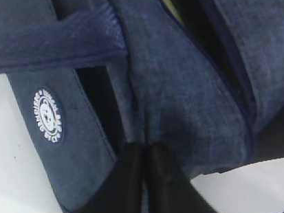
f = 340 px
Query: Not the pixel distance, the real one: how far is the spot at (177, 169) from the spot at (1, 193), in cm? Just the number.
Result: 15.9
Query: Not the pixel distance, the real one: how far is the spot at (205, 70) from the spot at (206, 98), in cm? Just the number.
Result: 0.9
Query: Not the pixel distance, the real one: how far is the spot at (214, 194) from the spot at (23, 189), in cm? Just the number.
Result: 14.2
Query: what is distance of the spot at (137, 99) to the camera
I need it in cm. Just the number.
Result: 11.3
